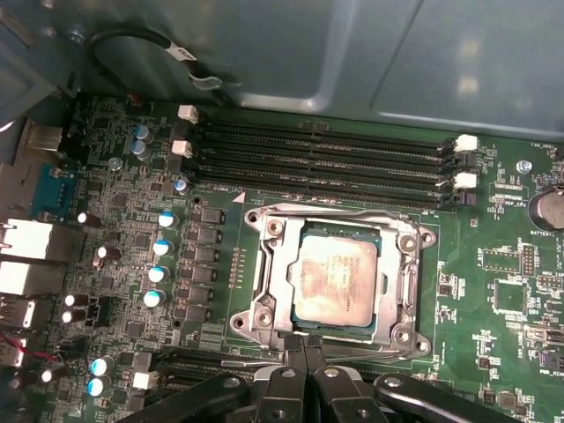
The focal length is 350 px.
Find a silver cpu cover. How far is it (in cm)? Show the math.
Position in the image: (330, 281)
Opposite edges: (256, 273), (416, 288)
Size in the image = sqrt((416 - 256)^2 + (288 - 273)^2) = 161 px
True size ≈ 8.2 cm
Distance from the camera = focal length * true size / size in the image = 350 * 8.2 / 161 = 17.8 cm
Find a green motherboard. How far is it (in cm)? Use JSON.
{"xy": [492, 273], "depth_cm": 18.3}
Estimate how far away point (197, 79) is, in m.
0.179
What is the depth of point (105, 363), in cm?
17.0
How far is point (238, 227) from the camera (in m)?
0.189
